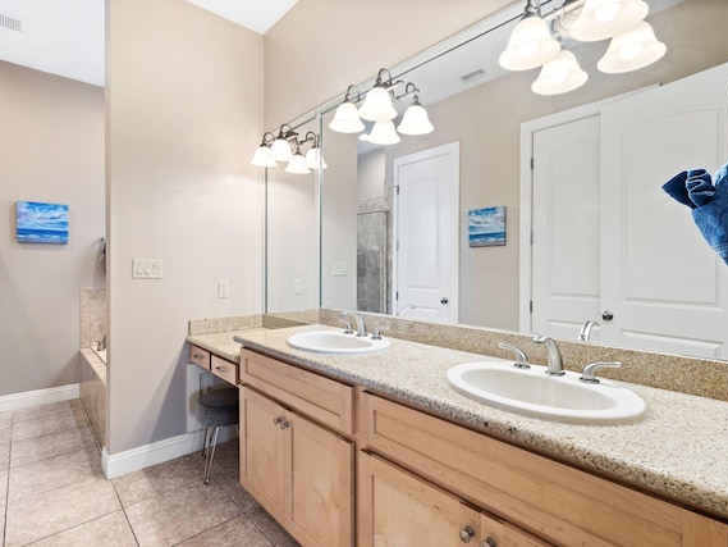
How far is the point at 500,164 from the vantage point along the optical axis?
5.07 ft

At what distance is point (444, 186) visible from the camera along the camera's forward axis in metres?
1.73

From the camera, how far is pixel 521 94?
147cm

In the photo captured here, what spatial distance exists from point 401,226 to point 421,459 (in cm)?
115

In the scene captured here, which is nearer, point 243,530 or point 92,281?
point 243,530

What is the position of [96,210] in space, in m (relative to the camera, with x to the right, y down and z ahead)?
(-2.40, -0.56, 3.44)

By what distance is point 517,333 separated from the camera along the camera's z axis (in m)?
1.45

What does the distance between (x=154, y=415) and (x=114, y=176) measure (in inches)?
55.4

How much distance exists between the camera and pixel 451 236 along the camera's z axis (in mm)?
1708

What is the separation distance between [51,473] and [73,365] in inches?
58.2

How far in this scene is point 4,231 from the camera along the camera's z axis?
304 centimetres

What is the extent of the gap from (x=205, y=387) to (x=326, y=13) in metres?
2.38

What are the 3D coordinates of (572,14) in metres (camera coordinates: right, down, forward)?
(0.69, -0.85, 1.29)

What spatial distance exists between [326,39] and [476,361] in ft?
6.42

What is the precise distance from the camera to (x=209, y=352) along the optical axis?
2166 mm

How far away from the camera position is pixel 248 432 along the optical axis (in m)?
1.79

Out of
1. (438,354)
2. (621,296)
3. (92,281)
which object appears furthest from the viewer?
(92,281)

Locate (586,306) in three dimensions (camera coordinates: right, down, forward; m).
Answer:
(0.75, 0.11, 1.32)

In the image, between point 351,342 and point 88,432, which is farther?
point 88,432

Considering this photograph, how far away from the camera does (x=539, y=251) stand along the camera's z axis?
56.1 inches

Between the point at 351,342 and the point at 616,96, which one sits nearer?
the point at 616,96

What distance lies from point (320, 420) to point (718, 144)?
1444 millimetres

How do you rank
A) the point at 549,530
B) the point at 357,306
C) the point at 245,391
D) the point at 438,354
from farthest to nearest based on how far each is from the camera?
the point at 357,306 > the point at 245,391 > the point at 438,354 > the point at 549,530
